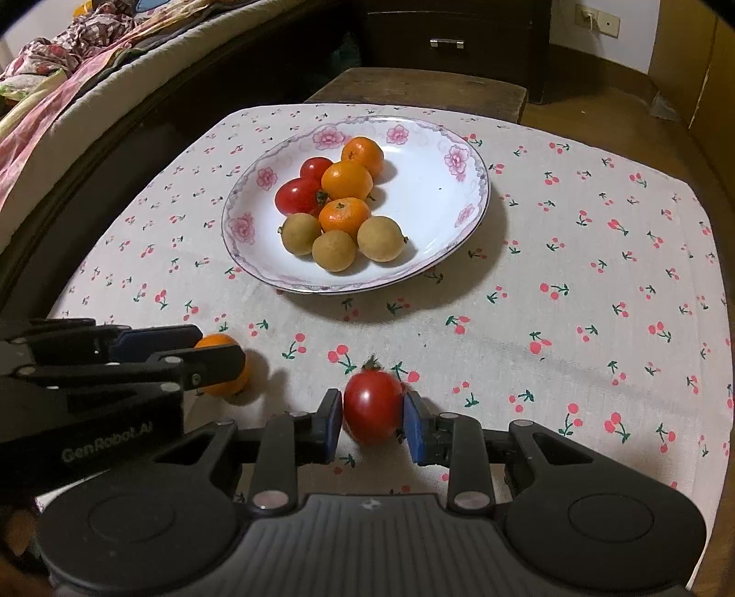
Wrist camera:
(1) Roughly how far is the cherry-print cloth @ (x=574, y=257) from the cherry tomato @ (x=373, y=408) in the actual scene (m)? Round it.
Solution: 0.17
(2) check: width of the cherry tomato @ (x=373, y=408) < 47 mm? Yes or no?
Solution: yes
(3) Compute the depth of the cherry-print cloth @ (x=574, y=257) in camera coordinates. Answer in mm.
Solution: 201
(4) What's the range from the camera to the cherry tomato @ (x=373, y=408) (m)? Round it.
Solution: 0.14
